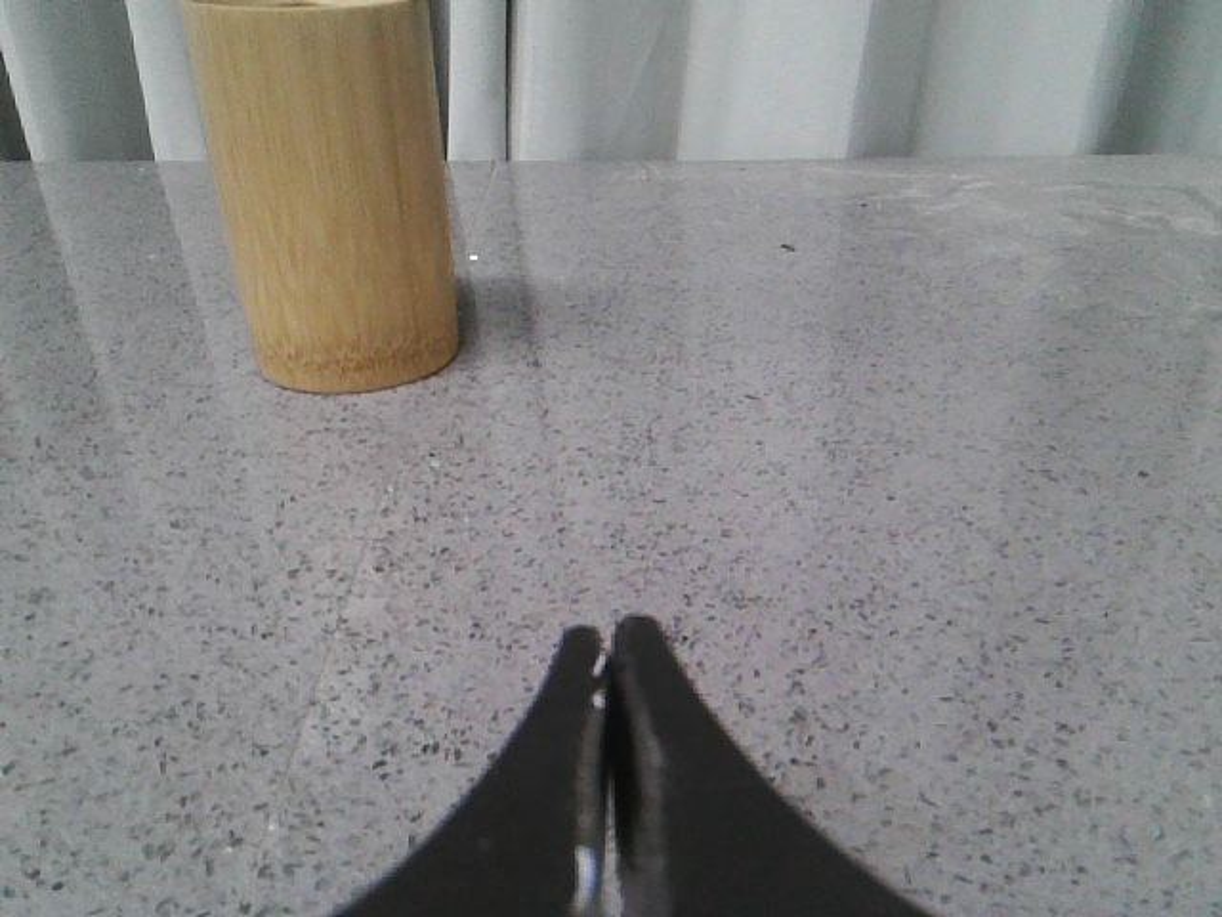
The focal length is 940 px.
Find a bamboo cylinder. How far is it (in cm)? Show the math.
Pixel: (316, 86)
Endpoints: (221, 201), (443, 177)
Size in the image = √((443 - 221)² + (201 - 177)²) = 223 px
True size ≈ 7.6 cm
Depth = focal length · true size / size in the image = 940 · 7.6 / 223 = 32.0 cm
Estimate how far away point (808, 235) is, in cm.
50.5
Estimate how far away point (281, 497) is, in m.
0.283
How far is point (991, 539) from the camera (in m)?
0.265
